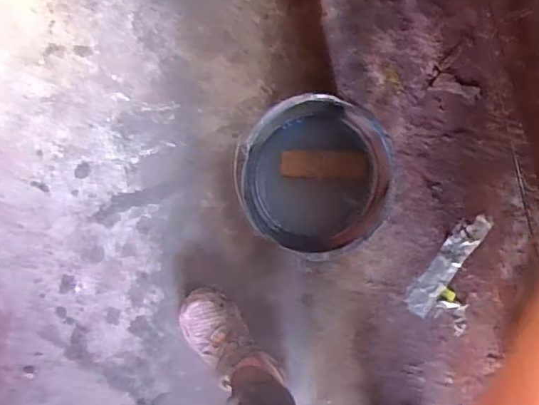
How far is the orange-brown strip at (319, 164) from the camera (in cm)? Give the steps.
Edges: (279, 164), (369, 165)
Actual size ≈ 16.7 cm
Size in pixels = √((369 - 279)² + (165 - 164)²) = 90 px
Focal length ≈ 520 px
Depth = focal length · actual size / size in pixels = 520 · 16.7 / 90 = 96.5 cm
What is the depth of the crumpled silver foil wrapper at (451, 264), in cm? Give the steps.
Edges: (486, 216), (412, 313)
Actual size ≈ 26.7 cm
Size in pixels = √((486 - 412)² + (313 - 216)²) = 122 px
Depth = focal length · actual size / size in pixels = 520 · 26.7 / 122 = 113.8 cm
